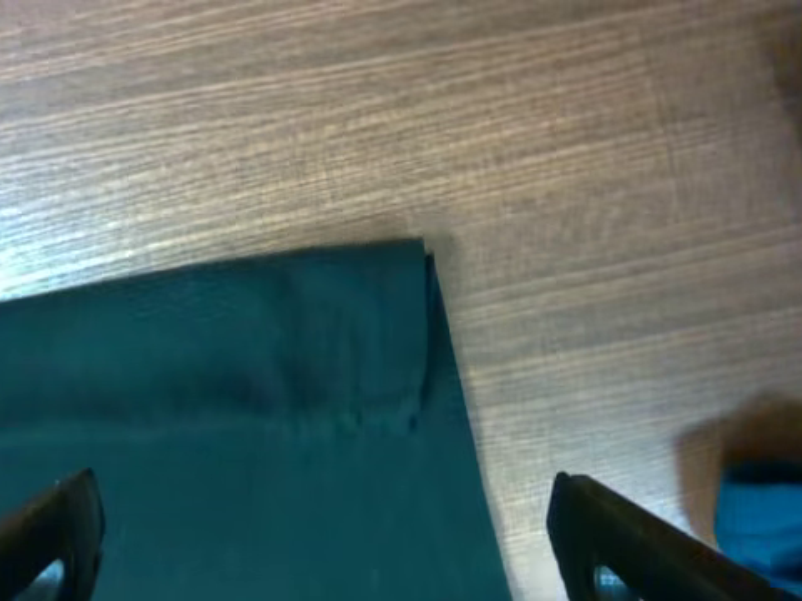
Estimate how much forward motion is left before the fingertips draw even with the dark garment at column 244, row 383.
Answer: Still 9.8 cm.
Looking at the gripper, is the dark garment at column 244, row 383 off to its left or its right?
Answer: Left, judging by the image.
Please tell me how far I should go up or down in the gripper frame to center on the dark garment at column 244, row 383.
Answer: Move 4.1 cm down.
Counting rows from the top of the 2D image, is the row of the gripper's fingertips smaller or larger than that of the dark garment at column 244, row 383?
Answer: The row number is larger for the gripper's fingertips.
